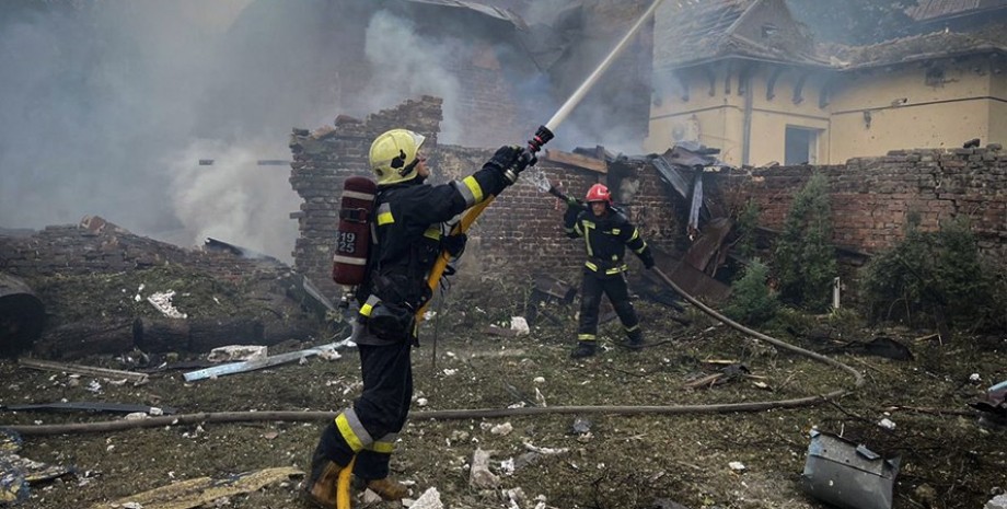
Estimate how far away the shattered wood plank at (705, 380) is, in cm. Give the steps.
Opposite edges: (686, 387), (724, 375)
Real size ≈ 35.3 cm
Apparent size = √((724 − 686)² + (387 − 375)²) = 40 px
Focal length ≈ 660 px
Depth = focal length × real size / apparent size = 660 × 35.3 / 40 = 582.4 cm
